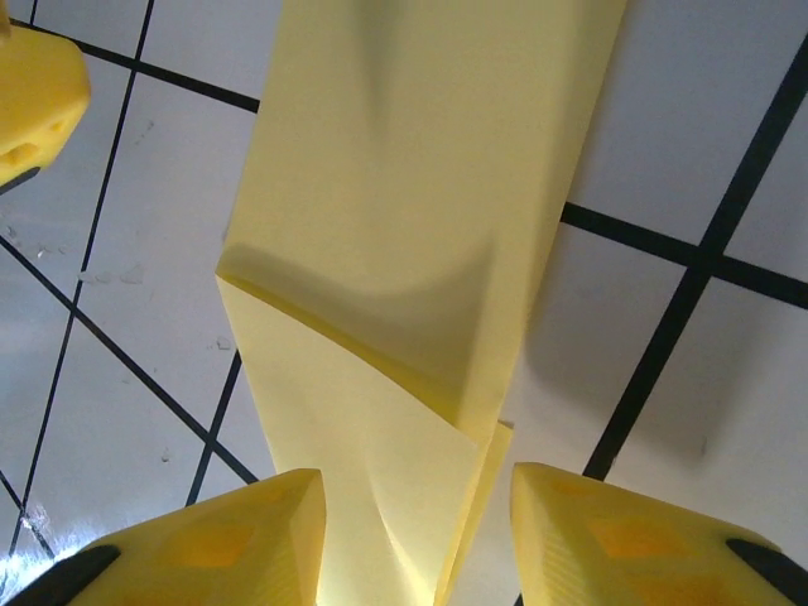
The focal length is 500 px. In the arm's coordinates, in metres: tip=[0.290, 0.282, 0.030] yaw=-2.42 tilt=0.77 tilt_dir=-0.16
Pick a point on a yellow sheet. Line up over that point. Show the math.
Yellow sheet: pixel (419, 133)
Going straight down, the gripper lands at: (454, 474)
Gap right in the image ≈ -0.006 m
Gap up in the image ≈ 0.078 m
Image right, in the arm's axes = (cos(yaw), sin(yaw)) = (cos(-2.42), sin(-2.42)) = (-0.751, -0.661)
Image up, in the arm's axes = (-sin(yaw), cos(yaw)) = (0.661, -0.751)
Move = gap right × image right + gap up × image up = -0.006 × (-0.751, -0.661) + 0.078 × (0.661, -0.751) = (0.056, -0.055) m
New position = tip + move = (0.290, 0.282) + (0.056, -0.055) = (0.346, 0.227) m
Length of the move = √(0.056² + (-0.055)²) = 0.078 m
Lined up to begin with (within 0.02 m)? 0.078 ≥ 0.02, so no
